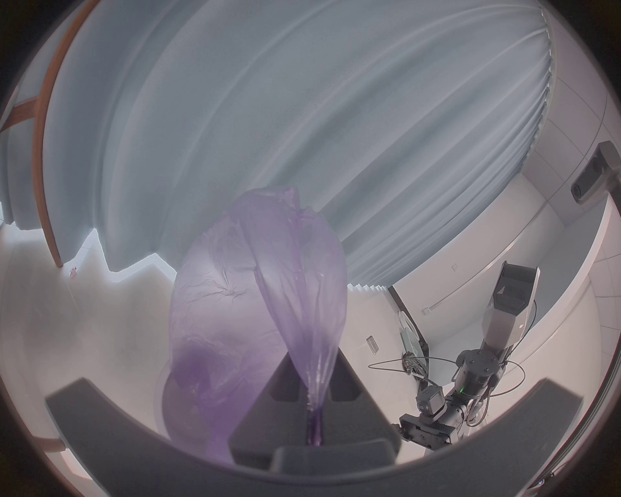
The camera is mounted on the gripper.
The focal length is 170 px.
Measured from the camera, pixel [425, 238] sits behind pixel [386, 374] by 10.8 inches.
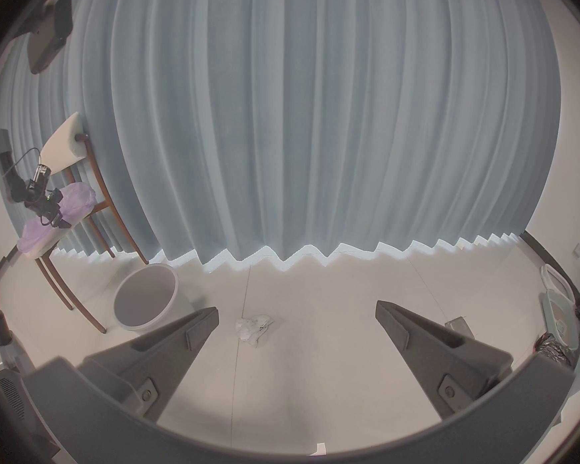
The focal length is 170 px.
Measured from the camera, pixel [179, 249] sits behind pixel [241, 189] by 7.1 inches.
